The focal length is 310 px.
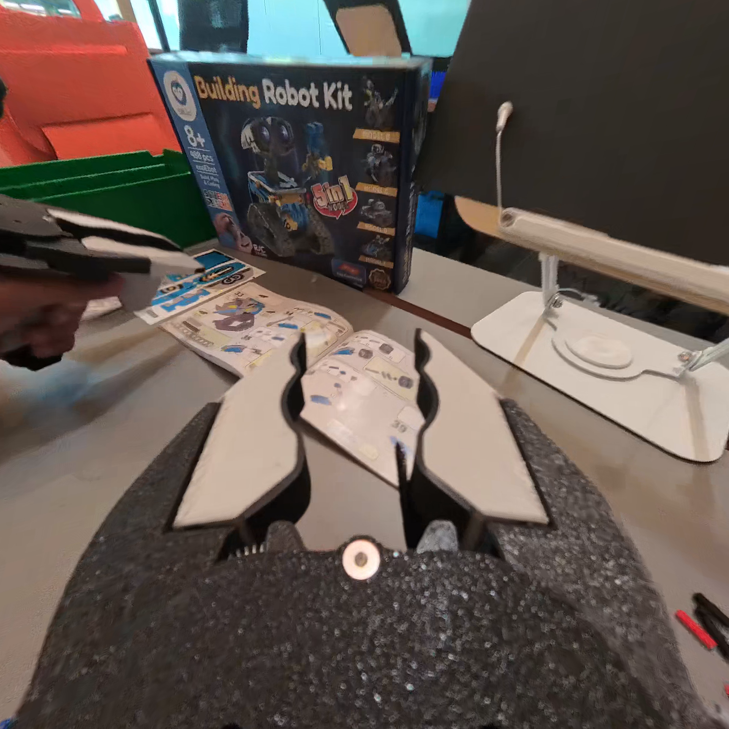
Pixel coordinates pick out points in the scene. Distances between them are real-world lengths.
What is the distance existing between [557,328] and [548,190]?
0.570 ft

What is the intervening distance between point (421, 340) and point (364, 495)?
138mm

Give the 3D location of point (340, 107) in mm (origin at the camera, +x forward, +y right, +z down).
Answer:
(288, -23, -242)

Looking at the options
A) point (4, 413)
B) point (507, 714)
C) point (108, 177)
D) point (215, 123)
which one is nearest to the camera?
point (507, 714)

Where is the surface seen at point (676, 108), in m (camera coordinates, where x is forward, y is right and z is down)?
(0.182, 0.186, -0.152)

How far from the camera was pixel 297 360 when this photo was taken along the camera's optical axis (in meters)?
0.115

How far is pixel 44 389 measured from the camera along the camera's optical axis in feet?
0.906

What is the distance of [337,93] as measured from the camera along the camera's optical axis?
0.281 m

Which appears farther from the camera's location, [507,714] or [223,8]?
[223,8]

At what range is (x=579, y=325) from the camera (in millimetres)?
363

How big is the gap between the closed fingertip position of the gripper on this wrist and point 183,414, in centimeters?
19.6

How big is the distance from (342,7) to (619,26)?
81.09 inches

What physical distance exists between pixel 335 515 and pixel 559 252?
0.249m

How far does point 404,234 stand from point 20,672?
1.391 ft

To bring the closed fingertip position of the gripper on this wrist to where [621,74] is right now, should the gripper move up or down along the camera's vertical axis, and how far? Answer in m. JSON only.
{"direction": "up", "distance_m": 0.171}

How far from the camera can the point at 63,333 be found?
0.252 metres

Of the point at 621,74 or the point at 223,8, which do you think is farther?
the point at 223,8

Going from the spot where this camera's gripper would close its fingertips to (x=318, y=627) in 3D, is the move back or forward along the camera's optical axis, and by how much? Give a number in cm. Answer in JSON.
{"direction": "back", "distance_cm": 10.8}

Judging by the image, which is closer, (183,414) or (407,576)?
(407,576)

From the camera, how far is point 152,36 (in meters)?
3.840

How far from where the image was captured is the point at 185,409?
0.869 feet

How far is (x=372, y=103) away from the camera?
274 mm

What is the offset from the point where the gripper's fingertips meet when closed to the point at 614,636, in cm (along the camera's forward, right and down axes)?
(-10.6, 3.8, 5.6)

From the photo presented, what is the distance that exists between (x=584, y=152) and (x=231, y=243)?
46.6 centimetres

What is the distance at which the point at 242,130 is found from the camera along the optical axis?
35.2 centimetres

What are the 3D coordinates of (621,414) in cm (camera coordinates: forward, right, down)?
(26.9, 22.6, 4.4)

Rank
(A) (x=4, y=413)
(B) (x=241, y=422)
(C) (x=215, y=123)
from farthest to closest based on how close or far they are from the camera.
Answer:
(C) (x=215, y=123)
(A) (x=4, y=413)
(B) (x=241, y=422)
